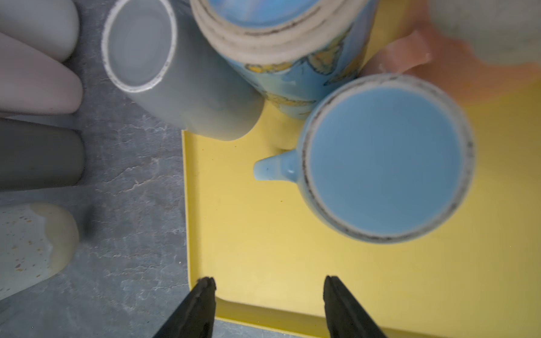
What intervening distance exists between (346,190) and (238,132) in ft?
0.438

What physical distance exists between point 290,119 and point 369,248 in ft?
0.410

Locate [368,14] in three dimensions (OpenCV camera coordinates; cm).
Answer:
(3.8, -5.6, 8.0)

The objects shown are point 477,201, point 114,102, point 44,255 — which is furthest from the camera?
point 114,102

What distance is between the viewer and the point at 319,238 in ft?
0.595

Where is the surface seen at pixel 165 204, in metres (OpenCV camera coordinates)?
(-0.123, 0.039, 0.237)

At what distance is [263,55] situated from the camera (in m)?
0.080

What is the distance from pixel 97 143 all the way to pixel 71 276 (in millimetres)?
187

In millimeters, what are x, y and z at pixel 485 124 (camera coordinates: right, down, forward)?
(153, -30, 146)

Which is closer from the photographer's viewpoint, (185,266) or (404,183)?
(404,183)

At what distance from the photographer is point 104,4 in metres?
0.265

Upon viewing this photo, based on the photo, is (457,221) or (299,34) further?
(457,221)

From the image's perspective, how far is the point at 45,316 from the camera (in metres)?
0.308

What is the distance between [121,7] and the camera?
4.42 inches

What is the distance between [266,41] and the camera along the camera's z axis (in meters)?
0.077

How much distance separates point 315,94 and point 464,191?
79 millimetres

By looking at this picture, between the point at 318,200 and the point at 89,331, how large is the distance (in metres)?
0.391

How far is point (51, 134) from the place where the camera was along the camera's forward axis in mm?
246

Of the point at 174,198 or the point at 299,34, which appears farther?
the point at 174,198

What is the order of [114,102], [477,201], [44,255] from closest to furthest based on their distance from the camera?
[477,201], [44,255], [114,102]

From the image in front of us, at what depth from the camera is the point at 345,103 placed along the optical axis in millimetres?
77

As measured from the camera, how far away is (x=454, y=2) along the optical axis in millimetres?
88

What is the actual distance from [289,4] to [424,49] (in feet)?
0.288
